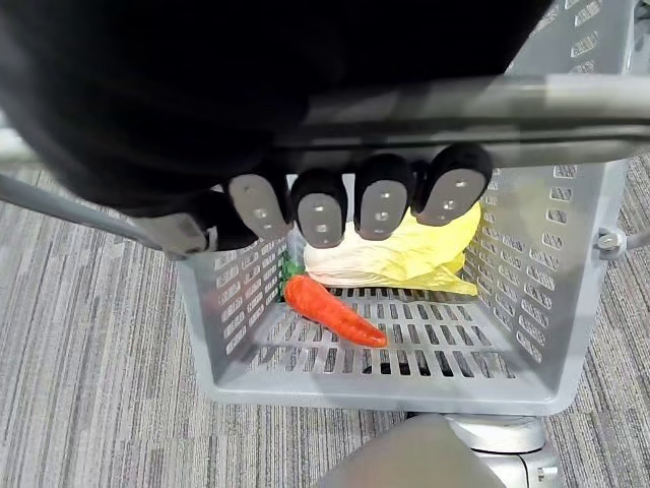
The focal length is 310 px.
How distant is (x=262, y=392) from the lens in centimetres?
24.2

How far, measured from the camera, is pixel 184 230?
0.085 m

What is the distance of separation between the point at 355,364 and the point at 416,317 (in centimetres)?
10.2

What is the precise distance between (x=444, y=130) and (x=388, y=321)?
0.279m

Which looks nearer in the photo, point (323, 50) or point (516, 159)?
point (323, 50)

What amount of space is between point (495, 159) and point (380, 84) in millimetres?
34

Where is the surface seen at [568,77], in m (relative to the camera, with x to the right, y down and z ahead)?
(0.051, -0.036, 0.062)

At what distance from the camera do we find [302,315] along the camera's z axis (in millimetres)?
329

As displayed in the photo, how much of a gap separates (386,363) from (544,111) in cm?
23.9

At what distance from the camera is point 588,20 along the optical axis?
19.1 cm

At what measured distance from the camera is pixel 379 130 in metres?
0.066

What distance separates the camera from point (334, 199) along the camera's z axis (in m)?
0.079

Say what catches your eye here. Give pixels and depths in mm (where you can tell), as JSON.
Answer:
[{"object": "pale yellow leafy vegetable", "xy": [395, 260]}, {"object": "grey slotted plastic basket", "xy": [584, 296], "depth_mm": 199}, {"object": "orange carrot", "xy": [331, 310]}]

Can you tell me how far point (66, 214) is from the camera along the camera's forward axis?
0.400ft

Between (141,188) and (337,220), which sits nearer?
(141,188)

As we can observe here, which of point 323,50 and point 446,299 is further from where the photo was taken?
point 446,299

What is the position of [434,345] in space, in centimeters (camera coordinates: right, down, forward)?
(10.7, 8.2, 28.1)

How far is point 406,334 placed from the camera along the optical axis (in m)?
0.300
